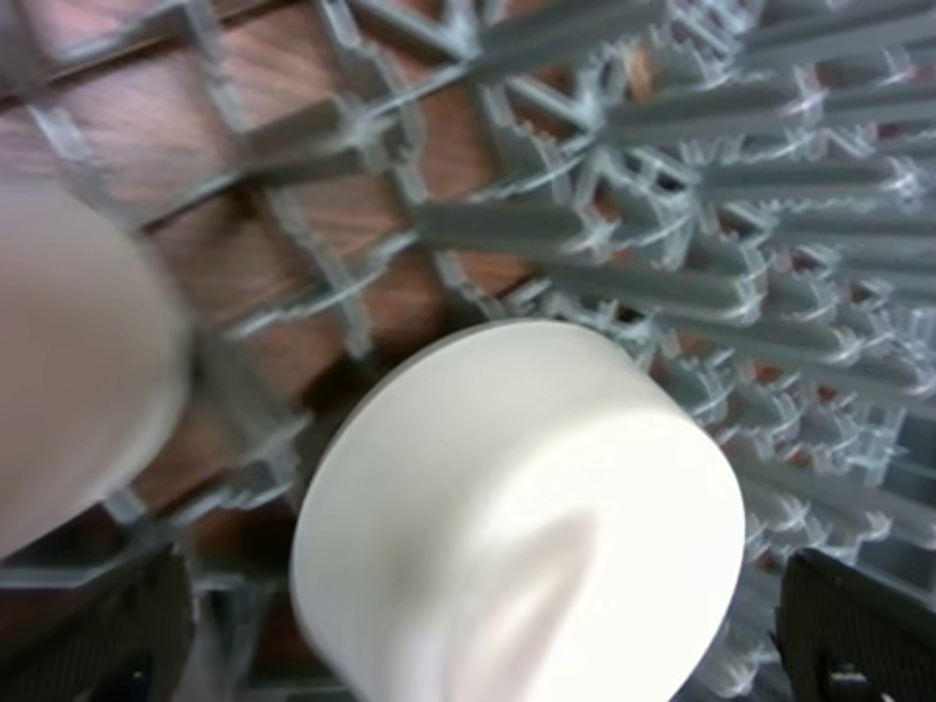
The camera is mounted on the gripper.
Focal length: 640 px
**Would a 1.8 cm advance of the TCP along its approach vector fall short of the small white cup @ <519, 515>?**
Yes

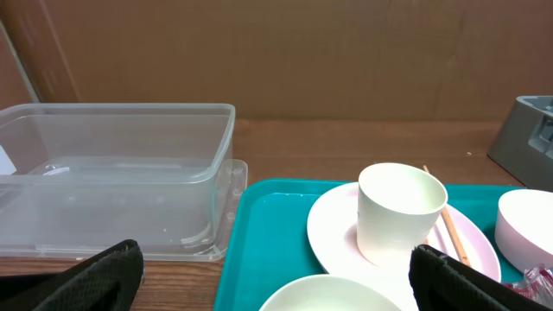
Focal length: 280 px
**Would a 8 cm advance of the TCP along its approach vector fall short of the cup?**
Yes

